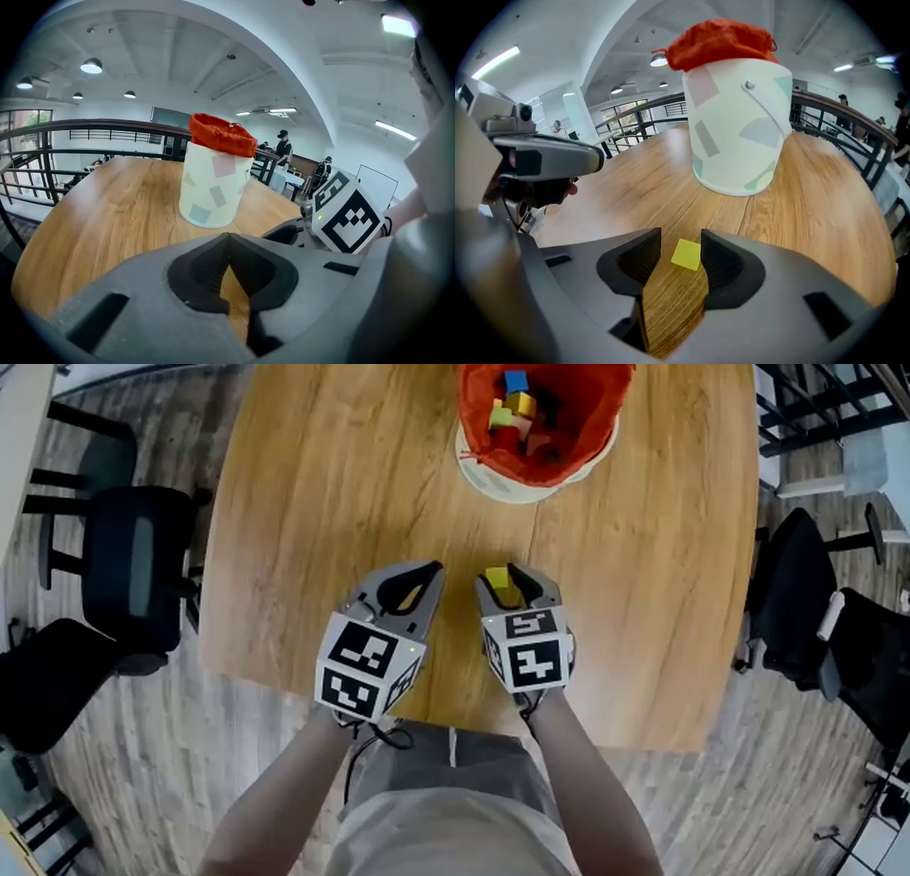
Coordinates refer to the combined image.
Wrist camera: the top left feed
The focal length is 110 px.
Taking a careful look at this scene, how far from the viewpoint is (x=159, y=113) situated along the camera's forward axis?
16.463ft

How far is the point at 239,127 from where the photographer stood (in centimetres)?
32.3

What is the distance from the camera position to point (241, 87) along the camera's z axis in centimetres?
348.5

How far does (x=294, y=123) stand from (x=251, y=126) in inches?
111.20

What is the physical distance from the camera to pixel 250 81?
2.956 metres

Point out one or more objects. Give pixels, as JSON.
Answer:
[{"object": "dark railing", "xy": [85, 132]}]

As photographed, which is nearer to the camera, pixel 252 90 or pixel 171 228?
pixel 171 228

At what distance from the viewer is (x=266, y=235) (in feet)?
0.640

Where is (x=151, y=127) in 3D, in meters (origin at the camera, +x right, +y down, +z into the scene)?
(-0.552, -0.384, 0.642)

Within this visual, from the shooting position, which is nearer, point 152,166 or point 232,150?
point 232,150

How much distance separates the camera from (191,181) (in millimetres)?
234

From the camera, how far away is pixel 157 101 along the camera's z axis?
443.5cm

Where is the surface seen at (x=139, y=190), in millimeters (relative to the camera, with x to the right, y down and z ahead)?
(-309, 37, 316)

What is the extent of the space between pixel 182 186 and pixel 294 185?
4.720ft

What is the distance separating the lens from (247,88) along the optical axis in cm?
361.4

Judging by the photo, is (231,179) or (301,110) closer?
(231,179)

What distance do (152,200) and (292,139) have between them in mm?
5929

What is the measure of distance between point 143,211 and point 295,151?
5.777 metres
